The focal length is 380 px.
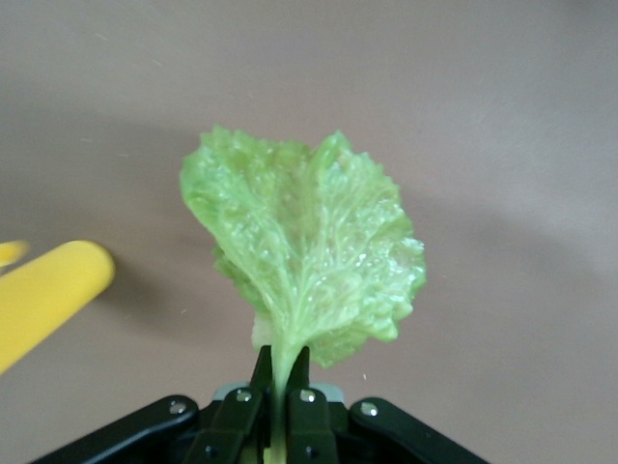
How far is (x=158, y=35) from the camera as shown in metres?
0.259

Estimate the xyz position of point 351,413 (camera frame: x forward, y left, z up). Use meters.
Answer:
(0.110, -0.012, -0.053)

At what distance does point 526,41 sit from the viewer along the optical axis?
0.263m

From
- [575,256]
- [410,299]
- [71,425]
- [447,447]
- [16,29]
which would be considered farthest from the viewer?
[71,425]

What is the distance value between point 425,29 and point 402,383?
0.293 m

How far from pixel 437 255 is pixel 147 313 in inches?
9.88

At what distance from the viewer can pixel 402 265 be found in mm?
160

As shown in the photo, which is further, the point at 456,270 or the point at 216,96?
the point at 456,270

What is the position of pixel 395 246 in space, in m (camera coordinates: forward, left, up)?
(0.159, -0.036, -0.006)

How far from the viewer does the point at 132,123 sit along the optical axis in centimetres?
27.6

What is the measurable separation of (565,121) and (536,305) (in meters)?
0.154

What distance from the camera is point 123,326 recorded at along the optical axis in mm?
324

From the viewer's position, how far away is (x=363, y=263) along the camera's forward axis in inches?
5.96

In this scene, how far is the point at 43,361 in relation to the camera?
0.333 m

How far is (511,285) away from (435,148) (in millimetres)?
137

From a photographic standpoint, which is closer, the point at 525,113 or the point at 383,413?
the point at 383,413

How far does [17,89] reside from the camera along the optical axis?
0.879 ft

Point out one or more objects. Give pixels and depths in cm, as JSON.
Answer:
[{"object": "yellow squeeze bottle", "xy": [42, 296], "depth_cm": 23.3}, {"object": "leaf", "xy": [310, 252], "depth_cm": 14.1}]
